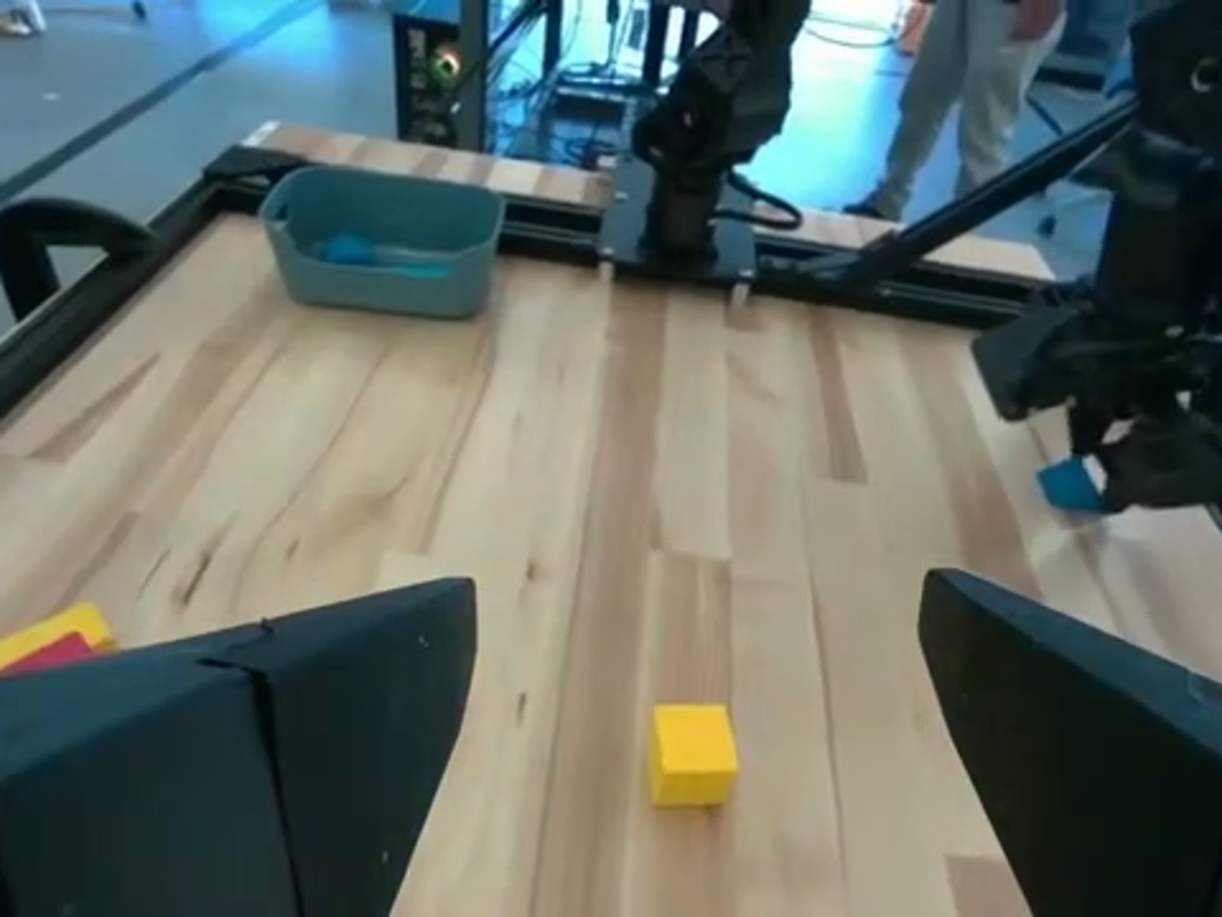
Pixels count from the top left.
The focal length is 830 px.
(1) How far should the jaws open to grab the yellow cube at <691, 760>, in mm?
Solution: 34 mm.
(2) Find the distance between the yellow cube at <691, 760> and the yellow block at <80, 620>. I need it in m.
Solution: 0.259 m.
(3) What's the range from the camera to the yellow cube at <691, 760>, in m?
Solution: 0.320 m.
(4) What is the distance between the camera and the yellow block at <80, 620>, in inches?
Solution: 13.5 in.
